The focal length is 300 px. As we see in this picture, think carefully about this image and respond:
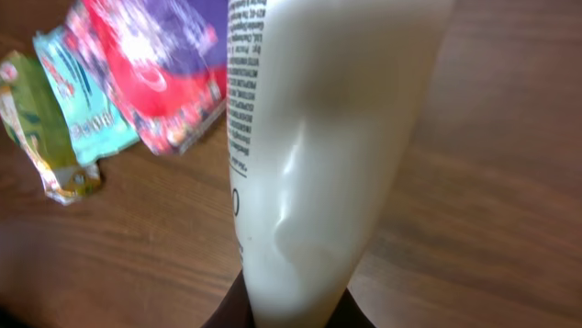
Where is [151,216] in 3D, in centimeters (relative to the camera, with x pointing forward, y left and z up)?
(29.8, 14.1, -5.3)

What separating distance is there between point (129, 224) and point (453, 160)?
30.7 centimetres

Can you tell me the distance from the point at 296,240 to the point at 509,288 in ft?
0.73

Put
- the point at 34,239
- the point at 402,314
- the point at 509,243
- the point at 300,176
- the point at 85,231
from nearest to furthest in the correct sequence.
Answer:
the point at 300,176 < the point at 509,243 < the point at 402,314 < the point at 85,231 < the point at 34,239

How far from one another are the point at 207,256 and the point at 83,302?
0.20 metres

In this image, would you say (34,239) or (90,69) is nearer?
(90,69)

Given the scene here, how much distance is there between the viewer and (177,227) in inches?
11.42

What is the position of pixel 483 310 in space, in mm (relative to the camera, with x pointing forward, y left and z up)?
(219, -142, -107)

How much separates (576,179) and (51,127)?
41.0cm

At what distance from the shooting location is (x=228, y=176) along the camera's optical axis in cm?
26.1

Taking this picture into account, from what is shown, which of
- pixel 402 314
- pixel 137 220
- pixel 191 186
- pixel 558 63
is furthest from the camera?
pixel 137 220

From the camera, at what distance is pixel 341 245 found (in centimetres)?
6.7

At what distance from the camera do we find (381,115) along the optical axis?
0.07 m

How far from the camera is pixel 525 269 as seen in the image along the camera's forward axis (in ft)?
0.67

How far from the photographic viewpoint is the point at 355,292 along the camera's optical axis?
24.7 centimetres

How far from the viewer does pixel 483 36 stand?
185mm

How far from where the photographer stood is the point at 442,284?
0.734ft

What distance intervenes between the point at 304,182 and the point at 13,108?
32.0 cm

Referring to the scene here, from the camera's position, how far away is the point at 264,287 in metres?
0.07

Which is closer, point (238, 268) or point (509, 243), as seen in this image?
point (509, 243)

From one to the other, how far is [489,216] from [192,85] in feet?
0.72

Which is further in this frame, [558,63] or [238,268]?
[238,268]

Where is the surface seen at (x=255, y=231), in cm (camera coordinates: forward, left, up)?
(6.8, 0.8, -1.5)
